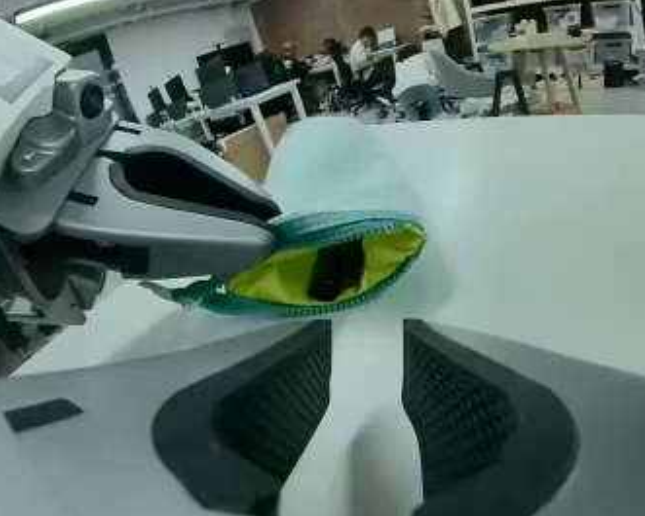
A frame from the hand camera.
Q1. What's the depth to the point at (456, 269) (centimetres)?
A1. Maybe 16.4 centimetres.

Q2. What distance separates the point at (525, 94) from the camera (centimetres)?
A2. Its depth is about 113.4 centimetres.

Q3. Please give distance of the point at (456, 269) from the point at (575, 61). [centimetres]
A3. roughly 386.0 centimetres

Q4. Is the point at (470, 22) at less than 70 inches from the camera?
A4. no

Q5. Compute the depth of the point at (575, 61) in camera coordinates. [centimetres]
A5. Approximately 202.4 centimetres.

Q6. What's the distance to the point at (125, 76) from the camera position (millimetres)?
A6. Depth: 3946 millimetres.

